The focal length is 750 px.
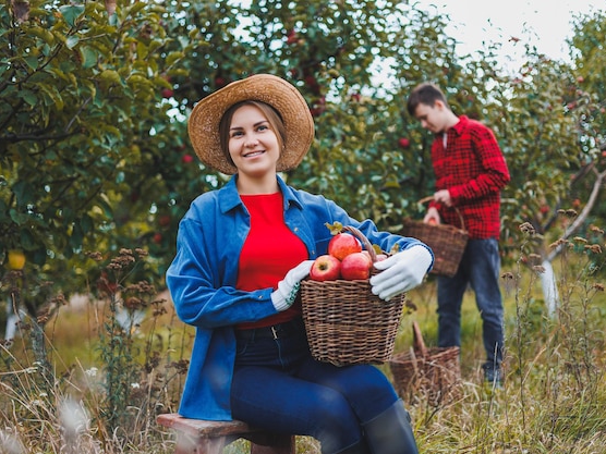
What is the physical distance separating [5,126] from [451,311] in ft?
9.08

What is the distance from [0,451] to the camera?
271cm

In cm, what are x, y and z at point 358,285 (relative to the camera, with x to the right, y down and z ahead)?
(16, 17, 216)

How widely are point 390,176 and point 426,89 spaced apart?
65 cm

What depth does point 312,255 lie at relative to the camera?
2.55m

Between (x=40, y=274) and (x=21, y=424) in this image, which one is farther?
(x=40, y=274)

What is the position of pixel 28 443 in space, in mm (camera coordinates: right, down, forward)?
(-1072, 848, 2941)

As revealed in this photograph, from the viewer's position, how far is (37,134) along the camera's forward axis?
3.74m

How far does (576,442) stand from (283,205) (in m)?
1.61

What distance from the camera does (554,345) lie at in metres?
4.39

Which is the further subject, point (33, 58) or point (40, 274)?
point (40, 274)

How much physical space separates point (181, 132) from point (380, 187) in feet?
4.26

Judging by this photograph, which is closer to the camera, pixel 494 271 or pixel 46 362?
pixel 46 362

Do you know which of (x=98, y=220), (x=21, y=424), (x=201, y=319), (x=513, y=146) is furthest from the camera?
(x=513, y=146)

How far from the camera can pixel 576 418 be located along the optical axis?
3115mm

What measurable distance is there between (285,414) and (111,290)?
1.61 metres

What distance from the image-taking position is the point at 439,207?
462 centimetres

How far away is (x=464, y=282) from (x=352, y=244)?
2.56 meters

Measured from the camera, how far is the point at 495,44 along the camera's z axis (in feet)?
17.7

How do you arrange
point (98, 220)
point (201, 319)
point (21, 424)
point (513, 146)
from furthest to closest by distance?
point (513, 146), point (98, 220), point (21, 424), point (201, 319)

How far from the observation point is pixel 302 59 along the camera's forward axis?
199 inches

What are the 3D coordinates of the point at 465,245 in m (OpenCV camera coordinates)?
(0.96, 0.11, 4.40)

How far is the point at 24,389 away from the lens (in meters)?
3.05
